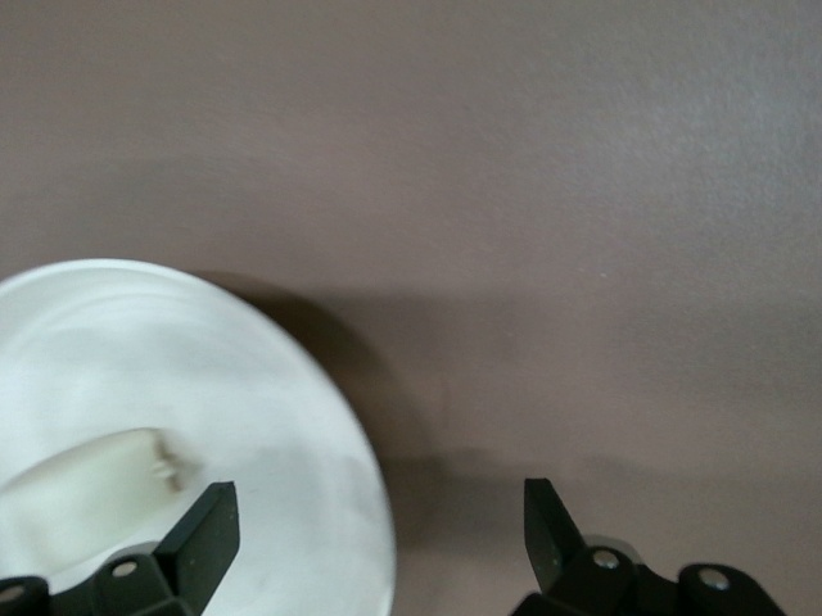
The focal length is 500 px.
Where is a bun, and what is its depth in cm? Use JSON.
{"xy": [77, 494], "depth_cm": 19.1}
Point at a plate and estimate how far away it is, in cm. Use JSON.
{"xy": [192, 385], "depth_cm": 19.2}
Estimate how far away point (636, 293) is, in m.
0.165
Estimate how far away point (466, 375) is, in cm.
17.8
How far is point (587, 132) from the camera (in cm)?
16.0
